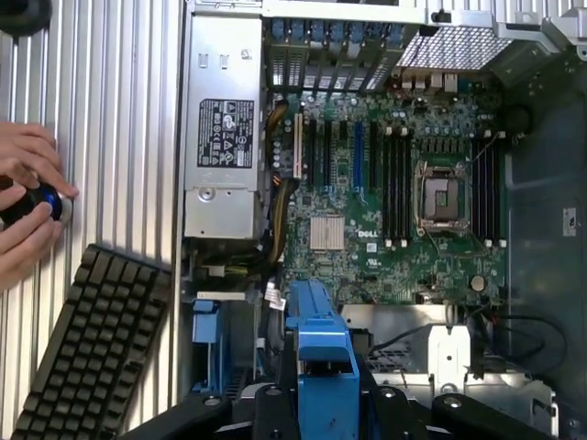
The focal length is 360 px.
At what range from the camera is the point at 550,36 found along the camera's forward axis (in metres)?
0.363

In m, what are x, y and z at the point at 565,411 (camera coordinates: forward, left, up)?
(0.387, -0.295, -0.202)

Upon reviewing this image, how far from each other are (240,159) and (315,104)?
0.202m

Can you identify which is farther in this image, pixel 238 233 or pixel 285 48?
pixel 285 48

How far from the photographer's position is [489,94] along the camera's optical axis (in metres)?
0.498

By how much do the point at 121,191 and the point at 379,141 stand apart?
1.167ft

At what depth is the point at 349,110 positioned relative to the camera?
49.0 cm

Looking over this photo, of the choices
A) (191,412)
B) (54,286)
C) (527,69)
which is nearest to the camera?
(191,412)

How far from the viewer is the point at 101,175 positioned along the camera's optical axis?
0.490 metres

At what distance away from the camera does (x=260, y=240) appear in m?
0.406

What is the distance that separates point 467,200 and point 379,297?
0.179m

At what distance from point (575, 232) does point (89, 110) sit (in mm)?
612

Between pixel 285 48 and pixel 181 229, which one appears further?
pixel 285 48

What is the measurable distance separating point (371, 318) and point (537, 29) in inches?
14.79

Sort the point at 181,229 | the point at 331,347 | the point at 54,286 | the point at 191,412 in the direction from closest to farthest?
the point at 191,412
the point at 331,347
the point at 181,229
the point at 54,286

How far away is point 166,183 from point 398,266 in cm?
33.2

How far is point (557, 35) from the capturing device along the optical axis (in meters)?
0.359

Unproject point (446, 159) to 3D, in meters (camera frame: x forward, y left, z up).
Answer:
(0.491, -0.209, 0.089)

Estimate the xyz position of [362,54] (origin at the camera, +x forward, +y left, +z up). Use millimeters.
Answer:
(398, -78, 189)

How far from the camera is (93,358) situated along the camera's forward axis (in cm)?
44.4

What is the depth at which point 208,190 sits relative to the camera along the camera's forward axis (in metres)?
0.331

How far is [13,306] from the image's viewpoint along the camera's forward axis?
1.570ft

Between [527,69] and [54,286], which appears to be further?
[54,286]
